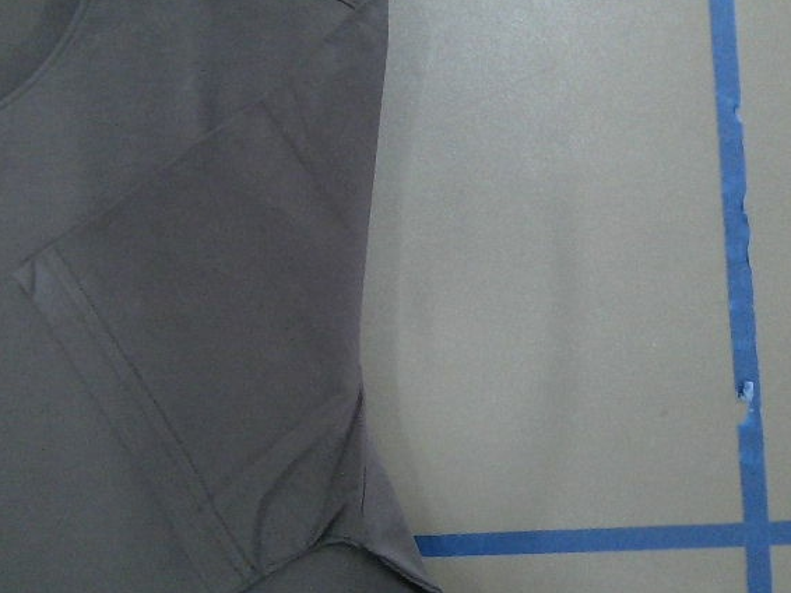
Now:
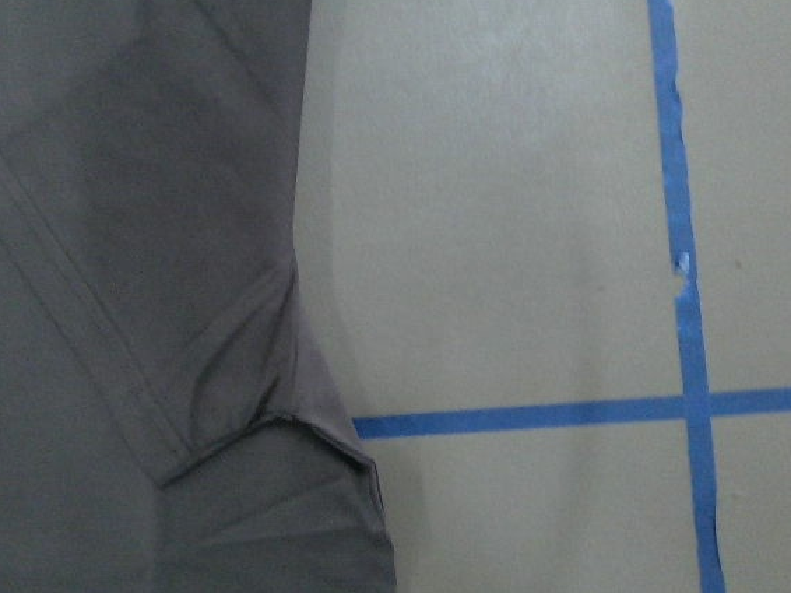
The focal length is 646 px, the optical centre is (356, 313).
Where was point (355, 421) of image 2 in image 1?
[417, 539]
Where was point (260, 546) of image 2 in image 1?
out of view
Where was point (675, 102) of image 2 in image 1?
[744, 231]
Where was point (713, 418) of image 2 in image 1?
[772, 548]
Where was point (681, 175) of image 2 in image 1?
[747, 304]
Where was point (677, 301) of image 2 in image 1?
[739, 428]
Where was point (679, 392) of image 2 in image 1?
[740, 520]
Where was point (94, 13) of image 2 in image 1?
[156, 115]
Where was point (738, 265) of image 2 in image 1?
out of view
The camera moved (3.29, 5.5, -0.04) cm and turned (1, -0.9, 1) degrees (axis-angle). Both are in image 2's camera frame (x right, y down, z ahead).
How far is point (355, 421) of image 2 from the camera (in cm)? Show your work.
Match in image 1: (417, 539)
Lens distortion: small
Corrected for the turn = (417, 539) rotated by (-1, 0.9, -1) degrees = (432, 551)
Disparity in y = 551 - 421 = 130 px
Pixels from centre = 551 - 313 = 238 px
Depth = (focal length × move down - pixels from centre × move ahead) / disparity = (646 × 5.5 - 238 × (-0.04)) / 130 = (3553 - (-9.52)) / 130 = 3562.52 / 130 = 27.4 cm
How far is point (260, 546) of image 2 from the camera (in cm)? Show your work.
Match in image 1: out of view, so can't triangulate
Estimated depth ≈ 27.8 cm
